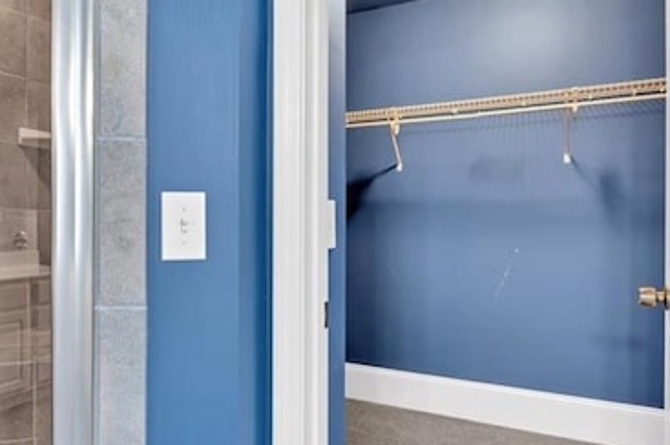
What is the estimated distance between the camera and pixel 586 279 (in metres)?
3.00

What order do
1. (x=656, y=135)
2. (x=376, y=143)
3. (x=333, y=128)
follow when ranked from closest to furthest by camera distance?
(x=333, y=128) → (x=656, y=135) → (x=376, y=143)

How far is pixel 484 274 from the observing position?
3.20m

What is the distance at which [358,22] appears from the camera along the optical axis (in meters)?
3.45

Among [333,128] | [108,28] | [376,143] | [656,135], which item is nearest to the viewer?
[108,28]

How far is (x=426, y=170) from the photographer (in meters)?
3.31

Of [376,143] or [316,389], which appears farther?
[376,143]

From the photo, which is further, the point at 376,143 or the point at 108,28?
the point at 376,143

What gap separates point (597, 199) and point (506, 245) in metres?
0.48

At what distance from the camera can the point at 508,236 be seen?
124 inches

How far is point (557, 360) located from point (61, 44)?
2886 millimetres

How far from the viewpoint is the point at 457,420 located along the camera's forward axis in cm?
316

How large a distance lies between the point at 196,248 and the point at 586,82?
8.74ft

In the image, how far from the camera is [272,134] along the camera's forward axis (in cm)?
100

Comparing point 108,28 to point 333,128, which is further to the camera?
point 333,128

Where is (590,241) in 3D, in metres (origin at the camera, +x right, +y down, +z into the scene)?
(1.27, 0.10, 3.00)

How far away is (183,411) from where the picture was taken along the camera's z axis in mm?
938

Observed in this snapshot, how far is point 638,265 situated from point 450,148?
3.56 feet

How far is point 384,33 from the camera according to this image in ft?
11.1

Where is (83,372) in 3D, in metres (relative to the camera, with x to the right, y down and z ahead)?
(-0.43, 0.26, 0.88)

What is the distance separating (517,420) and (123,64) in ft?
9.41

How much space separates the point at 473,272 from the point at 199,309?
249 cm

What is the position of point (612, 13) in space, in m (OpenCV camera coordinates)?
(1.35, -1.04, 2.96)
